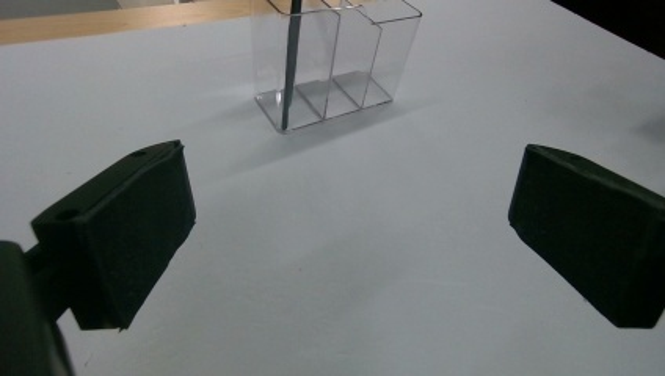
Q: distance camera the surface at (427, 290)
(Unit: meters) Format: JSON
A: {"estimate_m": 0.215}
Q: How distant is the surface at (483, 19) from the surface at (427, 290)? (Unit: meters) Format: JSON
A: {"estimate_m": 0.451}
Q: Estimate, in the real 3D scene, the distance from the surface at (648, 240) to the surface at (178, 301). (Unit: meters) Format: JSON
A: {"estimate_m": 0.202}
